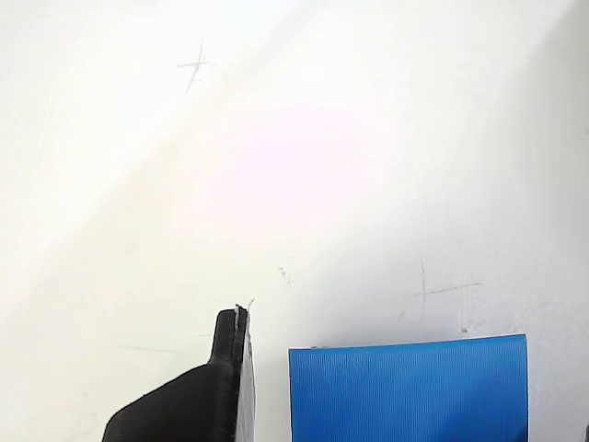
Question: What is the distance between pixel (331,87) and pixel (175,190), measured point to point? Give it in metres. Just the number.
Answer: 0.059

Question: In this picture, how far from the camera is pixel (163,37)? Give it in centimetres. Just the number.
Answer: 20.7

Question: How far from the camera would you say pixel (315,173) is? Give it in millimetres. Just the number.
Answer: 194

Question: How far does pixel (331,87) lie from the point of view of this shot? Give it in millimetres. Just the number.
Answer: 200

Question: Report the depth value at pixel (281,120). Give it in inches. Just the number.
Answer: 7.8

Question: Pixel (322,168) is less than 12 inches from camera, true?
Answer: Yes.

